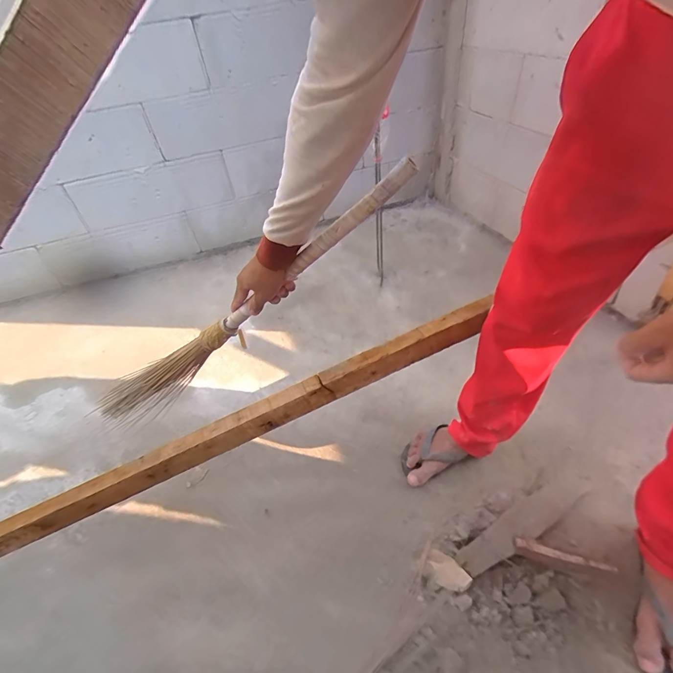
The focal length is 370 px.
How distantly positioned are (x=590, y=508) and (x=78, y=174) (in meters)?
1.800

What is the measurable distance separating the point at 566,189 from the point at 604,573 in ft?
2.275

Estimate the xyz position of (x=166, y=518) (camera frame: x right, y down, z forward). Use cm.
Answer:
(-39.2, 41.8, 85.1)

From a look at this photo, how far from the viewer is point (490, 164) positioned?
1481mm

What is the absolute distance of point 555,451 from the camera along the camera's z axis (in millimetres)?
881

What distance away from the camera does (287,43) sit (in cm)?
129.3

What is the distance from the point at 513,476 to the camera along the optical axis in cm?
83.7

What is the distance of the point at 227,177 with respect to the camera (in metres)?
1.509

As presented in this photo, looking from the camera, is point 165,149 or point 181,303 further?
point 181,303

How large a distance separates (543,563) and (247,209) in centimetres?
152.0

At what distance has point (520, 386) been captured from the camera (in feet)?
2.174

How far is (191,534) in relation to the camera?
2.690ft

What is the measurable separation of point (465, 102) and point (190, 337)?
1388 mm

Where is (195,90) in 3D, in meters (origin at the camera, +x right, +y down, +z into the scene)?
(-0.480, -0.838, 1.260)

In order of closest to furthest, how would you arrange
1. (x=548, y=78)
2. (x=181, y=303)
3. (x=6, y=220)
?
(x=6, y=220) → (x=548, y=78) → (x=181, y=303)

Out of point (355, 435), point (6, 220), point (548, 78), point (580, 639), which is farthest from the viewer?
point (548, 78)

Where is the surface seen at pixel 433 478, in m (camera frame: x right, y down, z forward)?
(0.223, 0.325, 0.849)

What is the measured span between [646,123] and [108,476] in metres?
0.921

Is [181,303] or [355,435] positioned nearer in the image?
[355,435]

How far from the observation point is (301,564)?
762mm

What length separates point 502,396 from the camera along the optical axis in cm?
72.2

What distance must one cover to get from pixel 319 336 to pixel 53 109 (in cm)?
98.6

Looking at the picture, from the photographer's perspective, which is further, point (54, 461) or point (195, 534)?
point (54, 461)
